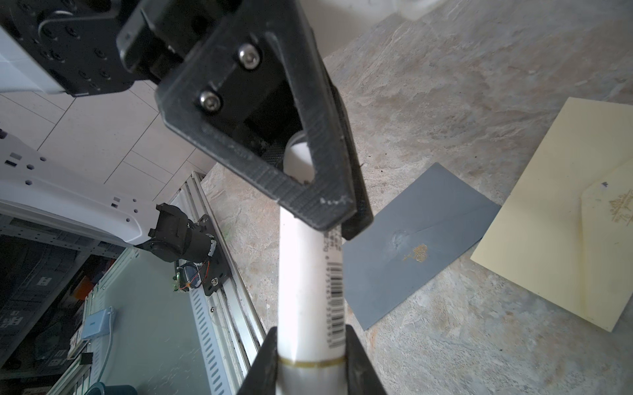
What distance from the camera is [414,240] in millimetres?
302

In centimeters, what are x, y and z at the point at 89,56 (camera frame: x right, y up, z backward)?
(-13.2, 9.1, -13.7)

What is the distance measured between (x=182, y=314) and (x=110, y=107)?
494 mm

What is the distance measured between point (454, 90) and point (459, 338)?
33.9 cm

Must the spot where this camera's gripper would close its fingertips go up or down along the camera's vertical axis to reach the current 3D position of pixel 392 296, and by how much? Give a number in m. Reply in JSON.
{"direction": "down", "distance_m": 0.052}

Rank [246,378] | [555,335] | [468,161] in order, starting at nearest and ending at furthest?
[246,378]
[555,335]
[468,161]

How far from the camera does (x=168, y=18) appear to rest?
7.8cm

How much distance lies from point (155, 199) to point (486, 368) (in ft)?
2.77

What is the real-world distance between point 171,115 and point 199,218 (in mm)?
565

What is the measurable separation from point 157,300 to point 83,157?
392 mm

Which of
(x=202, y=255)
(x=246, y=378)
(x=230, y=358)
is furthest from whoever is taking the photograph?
(x=202, y=255)

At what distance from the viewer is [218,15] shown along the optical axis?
83 mm

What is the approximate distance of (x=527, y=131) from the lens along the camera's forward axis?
284 millimetres

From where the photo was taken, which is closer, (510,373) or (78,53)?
(78,53)

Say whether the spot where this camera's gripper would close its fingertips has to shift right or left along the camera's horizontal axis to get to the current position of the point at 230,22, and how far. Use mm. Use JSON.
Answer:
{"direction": "left", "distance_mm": 26}

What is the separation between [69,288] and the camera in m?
1.89

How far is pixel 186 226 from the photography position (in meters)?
0.45

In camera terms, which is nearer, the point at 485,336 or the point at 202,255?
the point at 485,336

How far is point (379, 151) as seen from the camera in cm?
38.6

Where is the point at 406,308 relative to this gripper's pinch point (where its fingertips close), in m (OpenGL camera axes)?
(0.129, -0.063, -0.185)

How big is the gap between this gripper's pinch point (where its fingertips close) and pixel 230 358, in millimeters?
364

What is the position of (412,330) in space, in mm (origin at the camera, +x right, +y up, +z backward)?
(130, -133, -268)

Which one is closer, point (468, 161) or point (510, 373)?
point (510, 373)

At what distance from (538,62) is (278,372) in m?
0.47

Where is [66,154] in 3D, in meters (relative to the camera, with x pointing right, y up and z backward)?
(-0.586, 0.138, -0.545)

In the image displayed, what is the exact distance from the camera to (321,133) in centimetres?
7.3

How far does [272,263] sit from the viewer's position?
41.7 centimetres
